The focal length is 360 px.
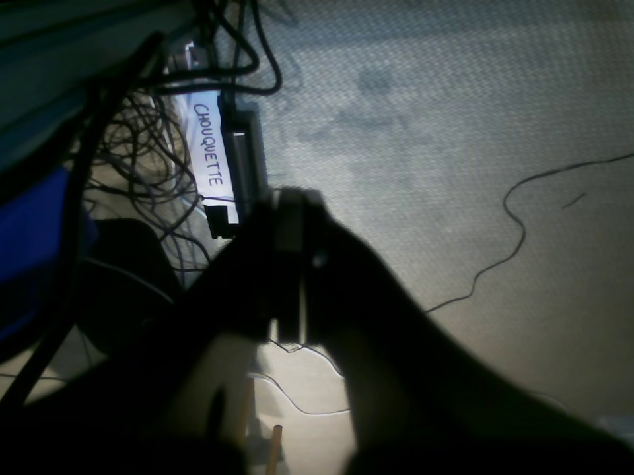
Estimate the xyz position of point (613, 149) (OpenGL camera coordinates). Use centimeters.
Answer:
(49.5, 14.8, -63.6)

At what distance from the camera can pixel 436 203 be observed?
2.252 ft

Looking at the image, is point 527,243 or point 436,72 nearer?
point 436,72

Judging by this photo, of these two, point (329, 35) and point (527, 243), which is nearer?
point (329, 35)

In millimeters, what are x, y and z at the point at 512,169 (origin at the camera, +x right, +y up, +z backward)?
(338, 118, -652)

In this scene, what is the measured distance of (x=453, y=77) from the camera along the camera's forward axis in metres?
0.560

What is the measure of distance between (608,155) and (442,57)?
0.349m

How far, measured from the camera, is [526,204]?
69.3cm

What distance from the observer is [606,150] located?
637 millimetres

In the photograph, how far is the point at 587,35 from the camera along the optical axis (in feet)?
1.755

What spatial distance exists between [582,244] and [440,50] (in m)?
0.499

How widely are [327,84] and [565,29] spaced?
0.340 meters

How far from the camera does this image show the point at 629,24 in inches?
20.83

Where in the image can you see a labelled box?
(211, 155)

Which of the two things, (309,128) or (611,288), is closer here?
(309,128)

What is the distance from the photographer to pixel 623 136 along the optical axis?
2.049 feet

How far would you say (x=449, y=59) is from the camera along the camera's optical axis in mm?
545

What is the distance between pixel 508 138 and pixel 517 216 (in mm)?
165
